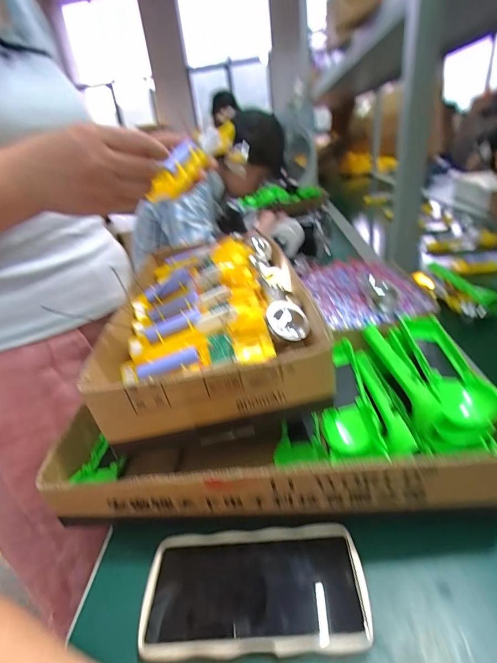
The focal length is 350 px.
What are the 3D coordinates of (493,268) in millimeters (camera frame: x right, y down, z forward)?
(518, -134, 732)

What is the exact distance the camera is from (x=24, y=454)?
380mm

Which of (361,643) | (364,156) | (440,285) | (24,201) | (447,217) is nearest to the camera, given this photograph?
(361,643)

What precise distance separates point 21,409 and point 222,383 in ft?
0.82

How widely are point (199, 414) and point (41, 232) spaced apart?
0.895ft

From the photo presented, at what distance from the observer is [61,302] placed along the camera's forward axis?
386 mm

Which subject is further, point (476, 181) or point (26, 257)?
point (476, 181)

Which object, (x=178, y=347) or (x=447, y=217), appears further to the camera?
(x=447, y=217)

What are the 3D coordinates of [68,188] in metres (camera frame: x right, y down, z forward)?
(-0.150, -0.119, 0.289)

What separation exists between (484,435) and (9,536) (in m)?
0.52

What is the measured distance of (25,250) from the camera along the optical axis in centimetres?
37.4

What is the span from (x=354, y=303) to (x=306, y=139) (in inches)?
50.25

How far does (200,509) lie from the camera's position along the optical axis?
31.0cm

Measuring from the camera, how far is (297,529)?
0.30 m

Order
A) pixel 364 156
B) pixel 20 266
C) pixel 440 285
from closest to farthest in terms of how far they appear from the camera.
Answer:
pixel 20 266, pixel 440 285, pixel 364 156

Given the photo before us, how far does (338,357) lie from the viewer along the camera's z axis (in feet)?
1.47

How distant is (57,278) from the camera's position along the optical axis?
38.4 cm

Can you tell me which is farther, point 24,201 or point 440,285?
point 440,285

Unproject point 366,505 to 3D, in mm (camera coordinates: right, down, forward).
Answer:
(100, 146, 292)

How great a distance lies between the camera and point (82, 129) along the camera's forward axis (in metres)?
0.27

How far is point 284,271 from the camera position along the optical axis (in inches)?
21.28

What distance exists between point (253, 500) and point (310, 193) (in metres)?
1.27

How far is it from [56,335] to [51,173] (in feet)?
0.58
